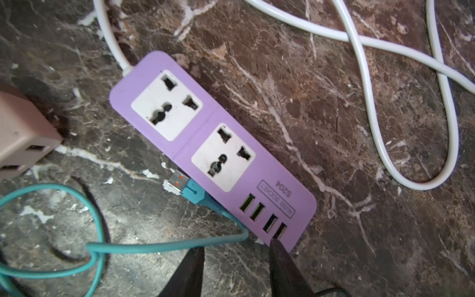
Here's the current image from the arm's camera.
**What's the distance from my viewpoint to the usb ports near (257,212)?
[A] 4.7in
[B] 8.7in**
A

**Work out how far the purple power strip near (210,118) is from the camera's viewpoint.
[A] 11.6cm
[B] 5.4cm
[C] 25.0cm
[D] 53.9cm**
A

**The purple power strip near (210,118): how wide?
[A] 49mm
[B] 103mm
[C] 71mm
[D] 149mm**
A

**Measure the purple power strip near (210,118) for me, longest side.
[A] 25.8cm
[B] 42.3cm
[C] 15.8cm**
C

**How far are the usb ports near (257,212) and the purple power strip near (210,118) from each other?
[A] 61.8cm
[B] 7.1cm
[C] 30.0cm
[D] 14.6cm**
B

